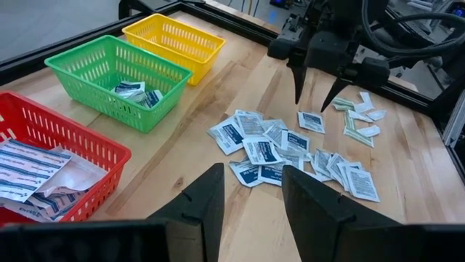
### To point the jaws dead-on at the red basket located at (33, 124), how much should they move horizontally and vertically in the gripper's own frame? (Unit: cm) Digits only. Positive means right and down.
(-22.8, 2.2)

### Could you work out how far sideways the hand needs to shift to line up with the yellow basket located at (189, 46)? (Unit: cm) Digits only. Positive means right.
-10.3

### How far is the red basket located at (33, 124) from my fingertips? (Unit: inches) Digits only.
10.6

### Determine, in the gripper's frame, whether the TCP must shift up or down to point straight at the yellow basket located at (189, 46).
up

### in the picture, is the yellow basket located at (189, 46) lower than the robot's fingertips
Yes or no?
no

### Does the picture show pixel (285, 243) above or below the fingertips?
below

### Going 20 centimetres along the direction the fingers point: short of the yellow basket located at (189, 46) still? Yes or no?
yes

